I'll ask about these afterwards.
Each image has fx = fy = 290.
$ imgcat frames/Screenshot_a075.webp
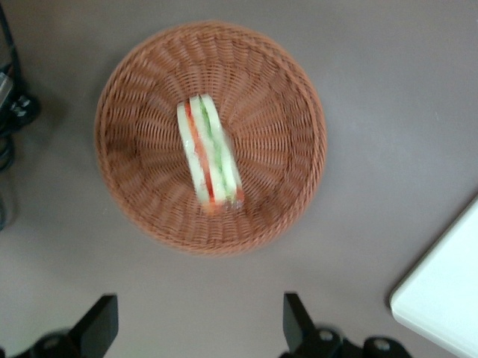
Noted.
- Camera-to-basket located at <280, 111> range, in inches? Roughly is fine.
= 16
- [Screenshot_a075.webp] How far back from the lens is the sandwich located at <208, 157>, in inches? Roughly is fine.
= 13
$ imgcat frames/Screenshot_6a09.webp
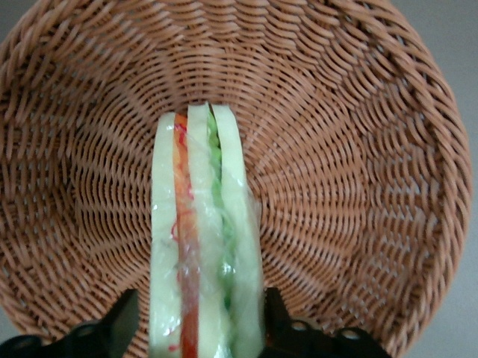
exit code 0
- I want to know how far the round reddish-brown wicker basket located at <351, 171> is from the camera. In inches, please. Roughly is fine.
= 8
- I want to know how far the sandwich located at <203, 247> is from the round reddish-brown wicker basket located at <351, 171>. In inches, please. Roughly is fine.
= 5
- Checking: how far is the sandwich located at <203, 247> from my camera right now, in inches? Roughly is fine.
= 6
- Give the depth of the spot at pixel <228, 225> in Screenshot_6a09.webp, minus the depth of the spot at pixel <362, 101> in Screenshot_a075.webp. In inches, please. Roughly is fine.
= -10
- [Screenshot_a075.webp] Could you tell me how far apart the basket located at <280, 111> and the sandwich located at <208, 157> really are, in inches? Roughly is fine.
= 5
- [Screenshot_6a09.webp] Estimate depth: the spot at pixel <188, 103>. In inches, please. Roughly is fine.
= 8
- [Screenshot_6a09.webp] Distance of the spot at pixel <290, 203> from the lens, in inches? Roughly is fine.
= 9
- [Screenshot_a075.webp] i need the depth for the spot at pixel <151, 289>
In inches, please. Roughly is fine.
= 19
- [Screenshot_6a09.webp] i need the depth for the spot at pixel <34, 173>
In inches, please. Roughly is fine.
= 8
